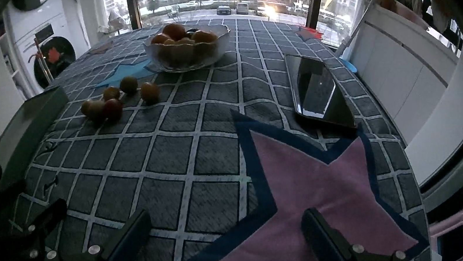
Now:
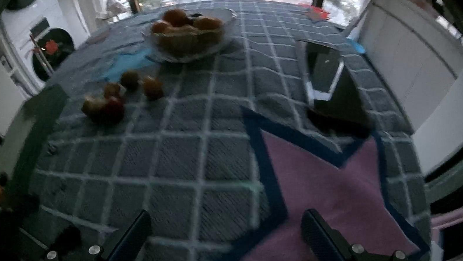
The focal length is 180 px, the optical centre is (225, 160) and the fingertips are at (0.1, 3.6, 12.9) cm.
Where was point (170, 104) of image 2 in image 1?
[166, 108]
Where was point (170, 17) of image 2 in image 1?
[169, 31]
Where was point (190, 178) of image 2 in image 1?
[181, 172]
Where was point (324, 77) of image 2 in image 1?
[312, 87]
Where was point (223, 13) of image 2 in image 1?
[219, 29]
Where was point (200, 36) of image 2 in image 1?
[197, 47]
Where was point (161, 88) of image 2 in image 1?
[157, 94]
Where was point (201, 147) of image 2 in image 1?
[193, 145]
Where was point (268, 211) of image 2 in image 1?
[257, 203]
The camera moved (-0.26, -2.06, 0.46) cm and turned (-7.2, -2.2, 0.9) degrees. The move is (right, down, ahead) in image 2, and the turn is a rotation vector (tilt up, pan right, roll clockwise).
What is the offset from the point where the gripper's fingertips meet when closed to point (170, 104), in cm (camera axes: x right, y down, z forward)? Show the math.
Same point in image 1: (166, 108)
Lens distortion: small
With the camera's turn undone = (166, 108) rotated by (7.2, 2.2, -0.9) degrees = (170, 84)
Disparity in y = 84 - 104 = -20 px
Pixels from centre = 84 - 160 = -76 px
Depth = (focal length · move down - pixels from centre · move ahead) / disparity = (180 · (-2.06) - (-76) · 0.46) / (-20) = (-370.8 - (-34.96)) / (-20) = -335.84 / (-20) = 16.8 cm
Right of the camera ≈ -5.5 cm
Down from the camera ≈ -5.6 cm
From the fingertips = (right, down, depth) - fingertips = (-5.5, -5.6, 16.8) - (0.1, 3.6, 12.9) = (-5.6, -9.2, 3.9) cm
Would the fingertips close on that exact spot? no
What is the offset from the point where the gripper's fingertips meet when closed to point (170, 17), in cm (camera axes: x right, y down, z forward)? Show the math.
Same point in image 1: (169, 31)
Lens distortion: too large to triangulate
Depth ≈ 18.6 cm
Right of the camera ≈ -7.8 cm
Down from the camera ≈ -20.1 cm
From the fingertips = (right, down, depth) - fingertips = (-7.8, -20.1, 18.6) - (0.1, 3.6, 12.9) = (-7.9, -23.7, 5.7) cm
Would the fingertips close on that exact spot? no
